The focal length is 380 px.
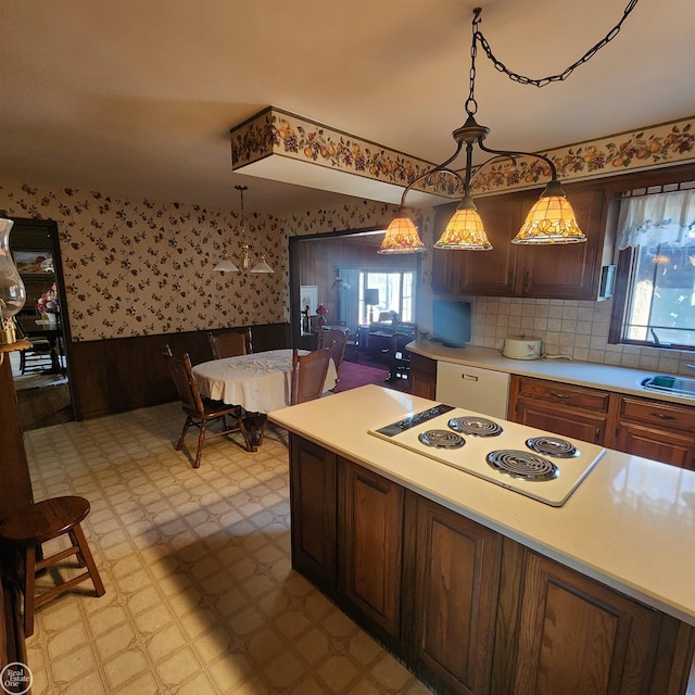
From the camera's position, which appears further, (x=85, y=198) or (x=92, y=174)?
(x=85, y=198)

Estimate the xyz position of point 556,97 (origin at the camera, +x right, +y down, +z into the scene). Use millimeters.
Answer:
(1016, -1217, 1832)

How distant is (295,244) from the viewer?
5.36 metres

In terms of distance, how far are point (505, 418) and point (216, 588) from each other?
2162mm

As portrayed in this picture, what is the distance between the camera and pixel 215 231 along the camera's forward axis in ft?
15.8

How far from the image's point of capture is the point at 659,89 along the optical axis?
176cm

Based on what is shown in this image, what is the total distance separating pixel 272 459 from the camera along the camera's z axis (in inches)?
126

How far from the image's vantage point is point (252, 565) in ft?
6.64

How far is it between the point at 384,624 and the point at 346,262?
7.63m

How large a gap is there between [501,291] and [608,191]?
949 millimetres

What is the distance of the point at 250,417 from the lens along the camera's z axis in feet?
12.1

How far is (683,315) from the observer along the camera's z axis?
258cm

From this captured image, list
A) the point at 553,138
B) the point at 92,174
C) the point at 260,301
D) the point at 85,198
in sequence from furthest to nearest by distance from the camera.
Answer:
the point at 260,301 → the point at 85,198 → the point at 92,174 → the point at 553,138

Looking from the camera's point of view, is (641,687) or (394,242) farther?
(394,242)

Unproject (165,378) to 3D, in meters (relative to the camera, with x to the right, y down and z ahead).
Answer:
(-2.22, 0.38, 4.61)

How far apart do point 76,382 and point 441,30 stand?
4.44 meters

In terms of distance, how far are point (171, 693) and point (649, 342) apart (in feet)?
11.0

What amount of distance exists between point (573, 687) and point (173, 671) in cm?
141

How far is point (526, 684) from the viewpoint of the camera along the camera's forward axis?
1.10 metres

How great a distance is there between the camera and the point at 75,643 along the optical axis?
1592mm

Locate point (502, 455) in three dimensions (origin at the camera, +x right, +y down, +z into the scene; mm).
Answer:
(570, 398, 1388)

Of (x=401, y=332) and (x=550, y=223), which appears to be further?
(x=401, y=332)

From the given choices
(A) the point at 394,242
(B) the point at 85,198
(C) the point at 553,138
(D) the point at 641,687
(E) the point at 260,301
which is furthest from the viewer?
(E) the point at 260,301
